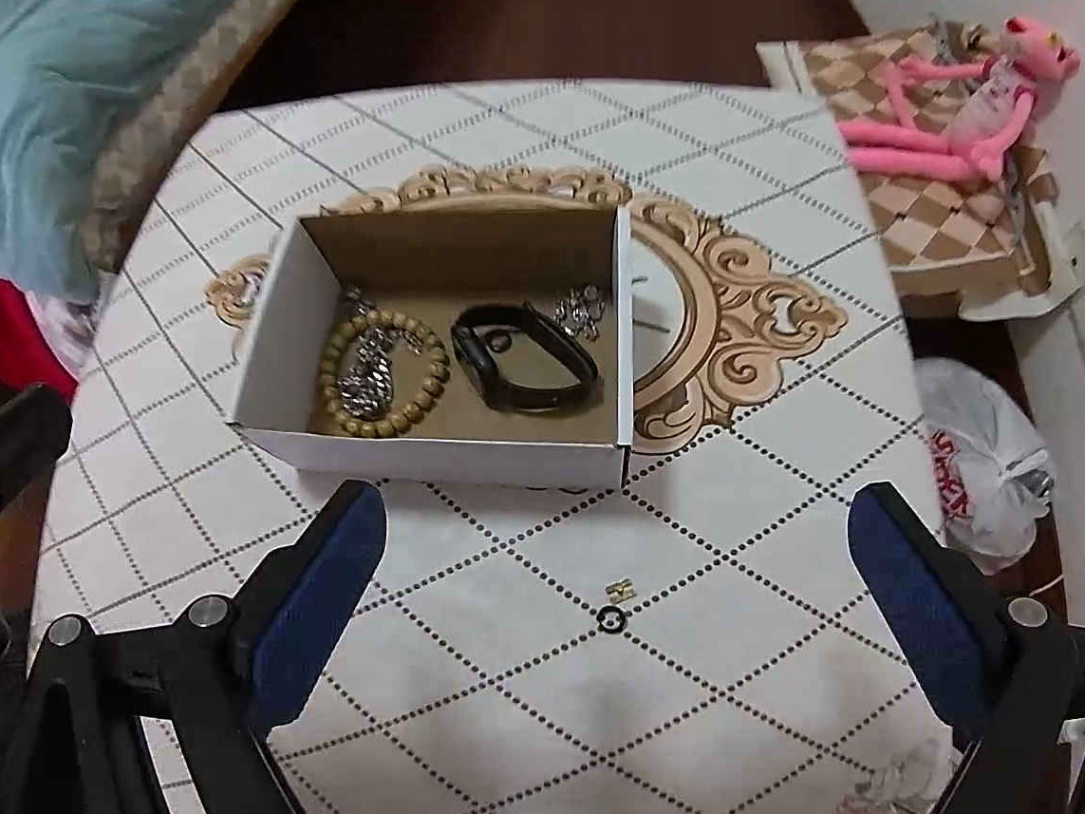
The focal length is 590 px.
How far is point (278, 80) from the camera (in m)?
1.16
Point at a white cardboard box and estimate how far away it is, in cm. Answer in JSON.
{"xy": [537, 450], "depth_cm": 22.3}
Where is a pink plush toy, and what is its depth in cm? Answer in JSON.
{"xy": [976, 141], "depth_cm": 62.6}
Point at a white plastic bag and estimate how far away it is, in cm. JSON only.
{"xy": [986, 446], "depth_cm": 56.6}
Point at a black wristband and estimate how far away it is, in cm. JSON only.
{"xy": [543, 331], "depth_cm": 30.4}
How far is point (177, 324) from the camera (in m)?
0.32
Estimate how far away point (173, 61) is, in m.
0.47
